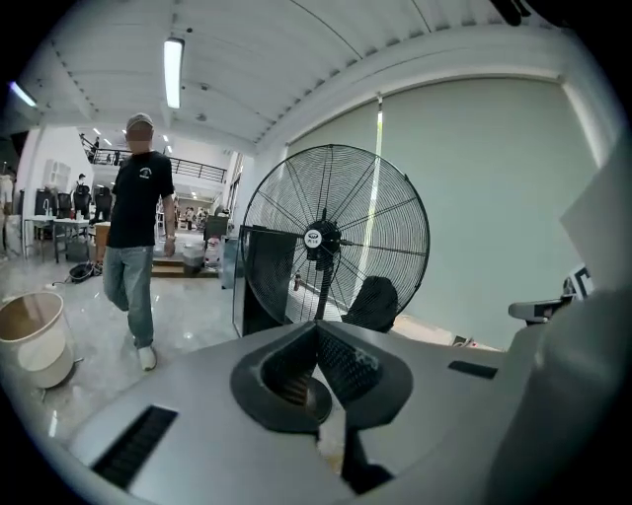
> Find a fan. Give the pixel, then the depth in metres.
(x=331, y=237), 0.5 metres
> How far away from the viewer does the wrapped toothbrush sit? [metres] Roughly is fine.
I can't find the wrapped toothbrush in this picture.
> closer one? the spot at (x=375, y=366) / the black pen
I don't see any black pen in this image.
